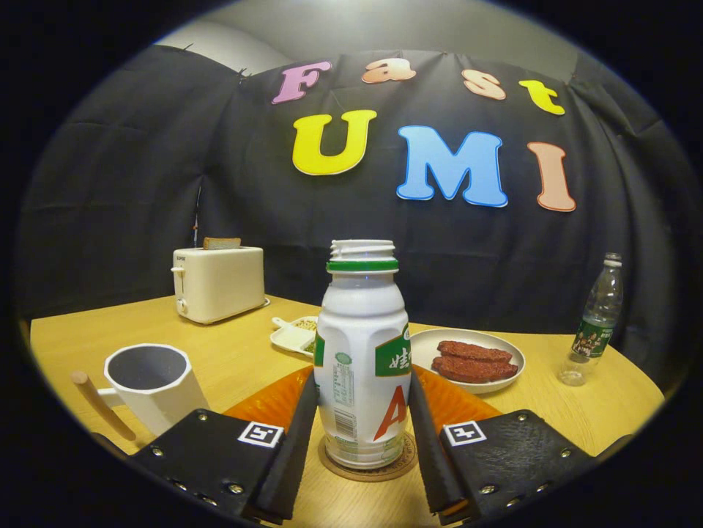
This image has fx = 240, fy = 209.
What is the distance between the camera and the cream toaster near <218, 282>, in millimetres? approximately 504 millimetres
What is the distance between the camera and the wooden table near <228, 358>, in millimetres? approximately 333 millimetres
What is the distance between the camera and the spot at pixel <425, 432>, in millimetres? approximately 72 millimetres
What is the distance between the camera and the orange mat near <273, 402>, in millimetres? approximately 92 millimetres
